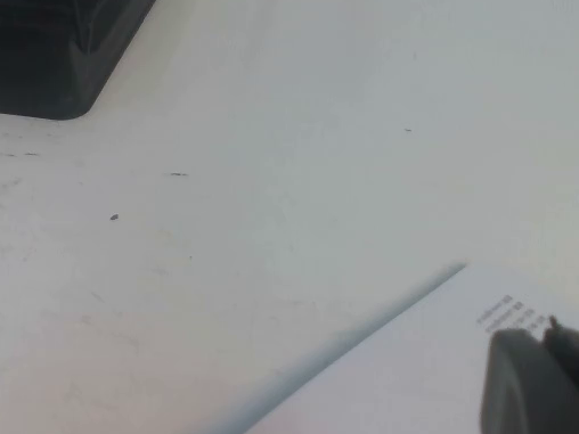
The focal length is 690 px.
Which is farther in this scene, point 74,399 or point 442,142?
point 442,142

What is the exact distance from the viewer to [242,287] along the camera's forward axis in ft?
0.991

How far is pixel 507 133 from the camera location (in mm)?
420

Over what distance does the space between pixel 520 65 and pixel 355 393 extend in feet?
1.058

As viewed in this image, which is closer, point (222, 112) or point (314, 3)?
point (222, 112)

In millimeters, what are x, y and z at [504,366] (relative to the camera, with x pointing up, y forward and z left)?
(-24, 109, -34)

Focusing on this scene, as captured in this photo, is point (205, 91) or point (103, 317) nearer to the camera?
point (103, 317)

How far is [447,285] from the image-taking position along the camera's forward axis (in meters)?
0.309

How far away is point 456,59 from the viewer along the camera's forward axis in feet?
1.625

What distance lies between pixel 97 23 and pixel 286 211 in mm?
176

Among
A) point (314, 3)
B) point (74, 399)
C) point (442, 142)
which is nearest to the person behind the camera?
point (74, 399)

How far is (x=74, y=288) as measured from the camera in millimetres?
295

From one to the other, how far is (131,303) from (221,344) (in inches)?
1.77

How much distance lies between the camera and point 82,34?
39.6cm

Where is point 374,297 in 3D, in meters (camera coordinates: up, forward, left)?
(-0.036, 0.302, -0.037)

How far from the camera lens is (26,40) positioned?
37.7 cm

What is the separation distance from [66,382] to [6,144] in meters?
0.173

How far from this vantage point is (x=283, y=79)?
457 millimetres

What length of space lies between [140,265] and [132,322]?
0.035 meters

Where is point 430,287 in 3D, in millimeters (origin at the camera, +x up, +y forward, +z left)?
(-32, 310, -63)

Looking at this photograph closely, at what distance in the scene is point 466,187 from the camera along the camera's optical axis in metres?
0.374

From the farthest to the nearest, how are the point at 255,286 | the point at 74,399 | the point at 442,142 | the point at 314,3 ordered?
the point at 314,3 → the point at 442,142 → the point at 255,286 → the point at 74,399

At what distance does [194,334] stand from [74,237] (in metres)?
0.084
